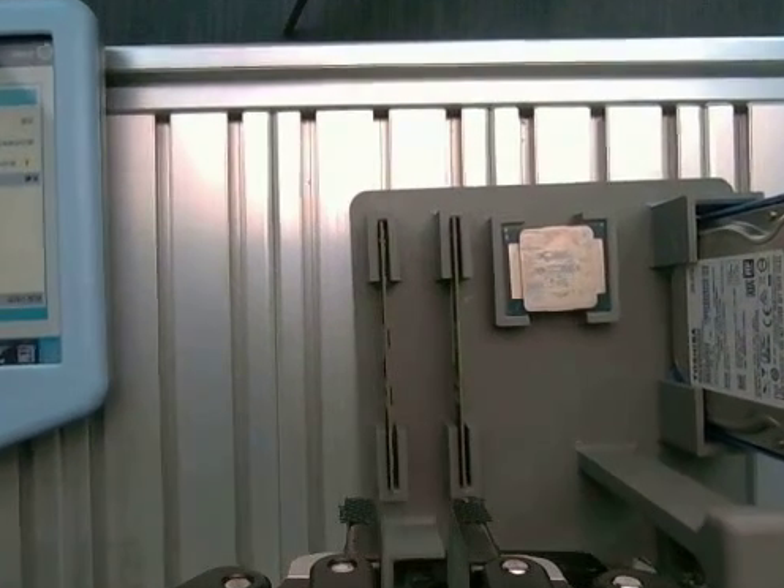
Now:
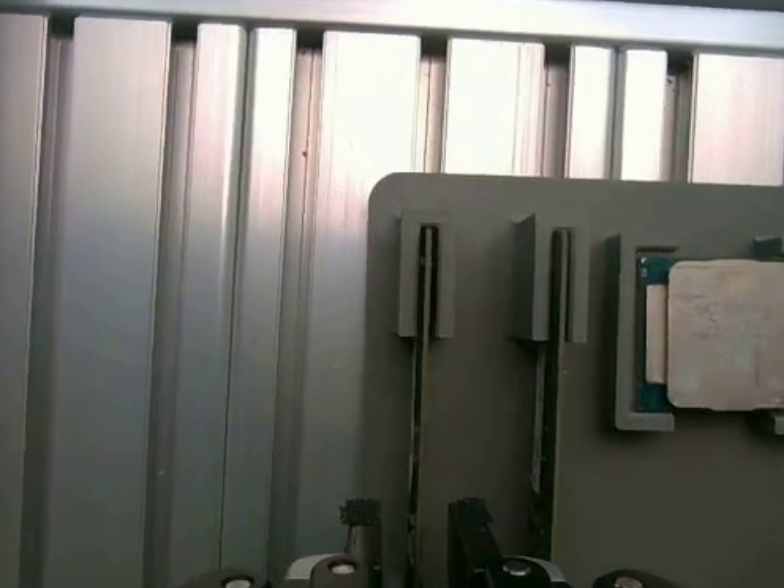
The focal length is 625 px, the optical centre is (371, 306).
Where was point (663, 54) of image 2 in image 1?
[515, 109]
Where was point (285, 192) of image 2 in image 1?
[300, 206]
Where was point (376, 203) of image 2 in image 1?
[353, 209]
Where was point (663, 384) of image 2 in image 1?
[521, 299]
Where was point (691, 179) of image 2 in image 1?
[537, 181]
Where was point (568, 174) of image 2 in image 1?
[465, 184]
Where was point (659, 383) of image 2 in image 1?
[519, 298]
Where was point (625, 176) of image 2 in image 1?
[498, 182]
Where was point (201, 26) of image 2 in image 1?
[244, 113]
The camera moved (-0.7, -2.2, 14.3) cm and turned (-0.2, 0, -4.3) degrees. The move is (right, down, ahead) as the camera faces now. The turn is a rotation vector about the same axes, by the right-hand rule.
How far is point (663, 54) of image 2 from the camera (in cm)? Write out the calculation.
Match in image 1: (515, 109)
Lens distortion: small
Without the rotation = (515, 109) rotated by (0.2, 0, 4.3) degrees = (530, 118)
Disparity in x = 530 - 663 = -133 px
Pixels from centre = 530 - 371 = 159 px
Depth = (focal length * move right - pixels from centre * move ahead) / disparity = (625 * (-0.7) - 159 * 14.3) / (-133) = (-437.5 - 2273.7) / (-133) = -2711.2 / (-133) = 20.4 cm
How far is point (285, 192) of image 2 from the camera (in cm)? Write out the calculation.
Match in image 1: (300, 206)
Lens distortion: small
Without the rotation = (300, 206) rotated by (0.2, 0, 4.3) degrees = (308, 199)
Disparity in x = 308 - 285 = 23 px
Pixels from centre = 308 - 371 = -63 px
Depth = (focal length * move right - pixels from centre * move ahead) / disparity = (625 * (-0.7) - (-63) * 14.3) / 23 = (-437.5 - (-900.9)) / 23 = 463.4 / 23 = 20.1 cm
